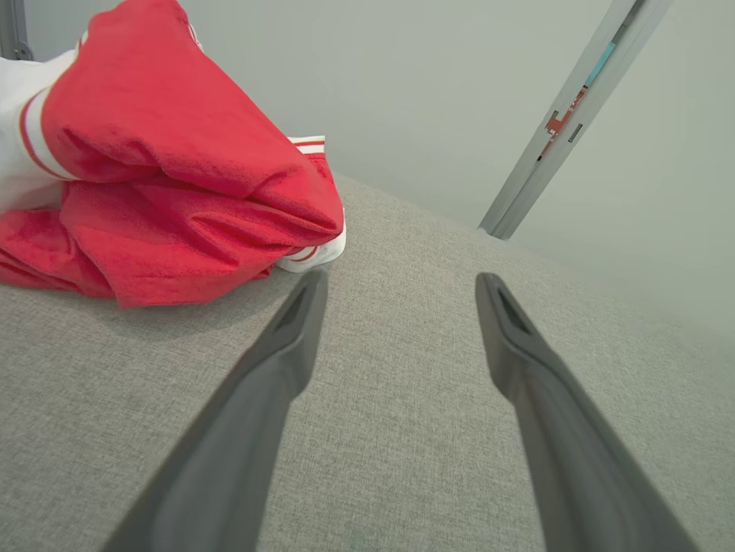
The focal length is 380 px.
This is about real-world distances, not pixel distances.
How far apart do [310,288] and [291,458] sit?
0.129 m

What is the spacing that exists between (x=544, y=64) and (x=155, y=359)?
26.82 inches

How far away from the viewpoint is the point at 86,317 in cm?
20.8

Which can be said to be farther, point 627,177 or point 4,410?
point 627,177

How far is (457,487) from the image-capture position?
20.2 cm

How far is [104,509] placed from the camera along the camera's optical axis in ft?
0.511

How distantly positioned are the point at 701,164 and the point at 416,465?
779mm

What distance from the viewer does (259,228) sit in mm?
216

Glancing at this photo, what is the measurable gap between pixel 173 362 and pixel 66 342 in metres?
0.053

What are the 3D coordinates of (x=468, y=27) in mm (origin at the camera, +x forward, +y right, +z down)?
(575, 163, -401)

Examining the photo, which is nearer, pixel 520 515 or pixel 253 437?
pixel 253 437

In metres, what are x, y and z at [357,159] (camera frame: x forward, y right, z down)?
(0.736, -0.020, -0.232)

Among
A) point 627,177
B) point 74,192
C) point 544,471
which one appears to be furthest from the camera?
point 627,177

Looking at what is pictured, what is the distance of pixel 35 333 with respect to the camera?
194mm

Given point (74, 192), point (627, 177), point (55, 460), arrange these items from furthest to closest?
point (627, 177) > point (74, 192) > point (55, 460)

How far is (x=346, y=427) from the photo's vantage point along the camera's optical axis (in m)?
0.208

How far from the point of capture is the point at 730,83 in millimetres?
547

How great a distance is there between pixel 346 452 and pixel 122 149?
18.1cm

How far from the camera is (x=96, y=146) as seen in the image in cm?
16.6

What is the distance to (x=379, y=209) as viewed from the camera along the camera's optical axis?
1.337ft

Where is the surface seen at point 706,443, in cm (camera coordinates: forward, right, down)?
(28.8, 28.0, 13.9)

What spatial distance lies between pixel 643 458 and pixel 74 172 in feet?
1.267

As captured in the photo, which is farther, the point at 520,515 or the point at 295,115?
the point at 295,115
